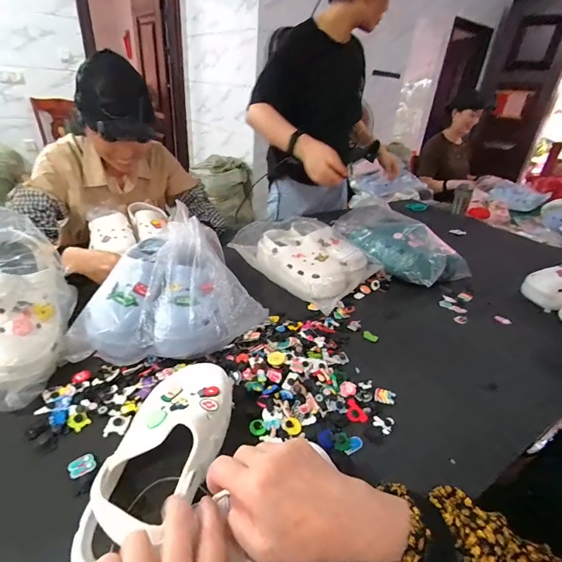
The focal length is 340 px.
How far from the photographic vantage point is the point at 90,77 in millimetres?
745

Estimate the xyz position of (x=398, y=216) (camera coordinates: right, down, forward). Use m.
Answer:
(0.357, -0.196, 1.025)

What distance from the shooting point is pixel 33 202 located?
80.2 cm

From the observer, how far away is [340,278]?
0.784 m

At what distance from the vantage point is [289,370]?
55.6 cm

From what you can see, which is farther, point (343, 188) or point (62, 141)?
point (343, 188)

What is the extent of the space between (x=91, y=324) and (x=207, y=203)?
642mm

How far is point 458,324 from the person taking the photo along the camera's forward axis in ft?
2.590

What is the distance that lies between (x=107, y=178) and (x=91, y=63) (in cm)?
27.1

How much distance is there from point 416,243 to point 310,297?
327 millimetres

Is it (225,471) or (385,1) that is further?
(385,1)

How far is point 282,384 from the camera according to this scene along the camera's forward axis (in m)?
0.539

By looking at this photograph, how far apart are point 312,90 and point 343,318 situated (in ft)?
3.467

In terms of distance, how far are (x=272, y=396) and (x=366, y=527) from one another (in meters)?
0.286

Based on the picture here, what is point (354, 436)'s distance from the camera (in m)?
0.481

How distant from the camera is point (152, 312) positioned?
538mm

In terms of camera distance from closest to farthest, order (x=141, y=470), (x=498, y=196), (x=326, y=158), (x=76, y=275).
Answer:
(x=141, y=470)
(x=76, y=275)
(x=326, y=158)
(x=498, y=196)

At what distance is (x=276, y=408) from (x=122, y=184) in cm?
78.5

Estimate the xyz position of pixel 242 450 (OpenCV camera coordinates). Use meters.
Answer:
(-0.035, 0.153, 0.304)

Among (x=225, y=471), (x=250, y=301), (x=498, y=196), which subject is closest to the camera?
(x=225, y=471)

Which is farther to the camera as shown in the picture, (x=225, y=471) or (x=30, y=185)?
(x=30, y=185)

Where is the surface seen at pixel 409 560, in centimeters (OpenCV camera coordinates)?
(9.5, 20.6, 24.9)

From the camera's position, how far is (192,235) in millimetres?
609
